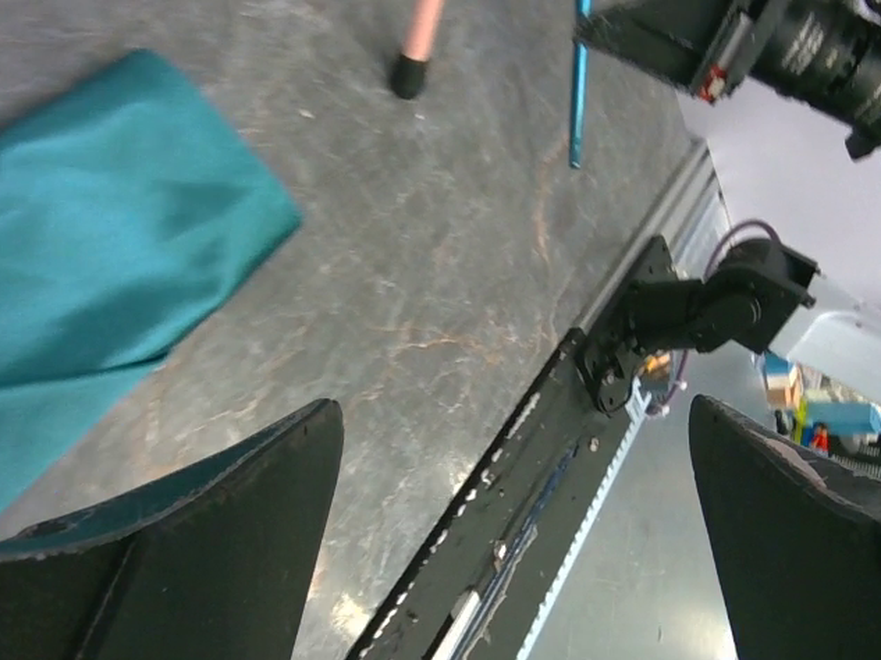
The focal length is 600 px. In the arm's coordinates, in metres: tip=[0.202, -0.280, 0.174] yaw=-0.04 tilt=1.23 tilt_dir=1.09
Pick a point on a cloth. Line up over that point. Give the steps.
Cloth: at (103, 223)
Spot straight below the gripper: (213, 415)
Error right in the image ≈ -0.052 m
Error up in the image ≈ 0.068 m
Image right, in the arm's axes = (cos(yaw), sin(yaw)) = (cos(-0.04), sin(-0.04)) = (0.999, -0.040)
Image up, in the arm's axes = (-sin(yaw), cos(yaw)) = (0.040, 0.999)
Move = error right * image right + error up * image up = -0.052 * (0.999, -0.040) + 0.068 * (0.040, 0.999) = (-0.049, 0.070) m
New position = tip + move = (0.202, -0.280) + (-0.049, 0.070) = (0.153, -0.210) m
Distance to move = sqrt((-0.049)^2 + 0.070^2) = 0.085 m
Lined up before moving (within 0.02 m)? 0.085 >= 0.02, so no
